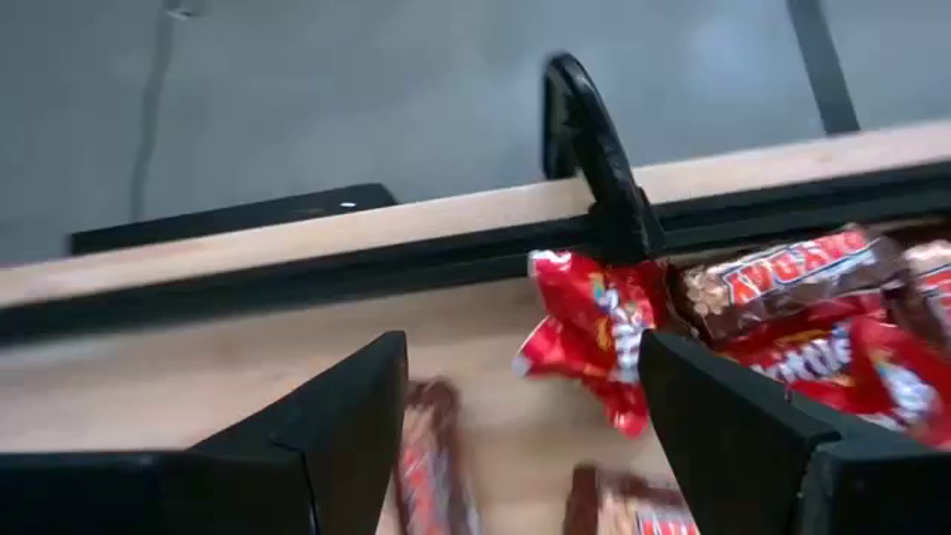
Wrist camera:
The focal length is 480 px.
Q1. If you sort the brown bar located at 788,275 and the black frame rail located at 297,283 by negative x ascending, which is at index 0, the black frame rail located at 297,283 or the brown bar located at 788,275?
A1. the brown bar

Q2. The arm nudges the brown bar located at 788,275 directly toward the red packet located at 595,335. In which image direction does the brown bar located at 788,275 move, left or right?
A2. left

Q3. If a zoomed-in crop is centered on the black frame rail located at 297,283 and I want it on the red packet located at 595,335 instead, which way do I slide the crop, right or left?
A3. right

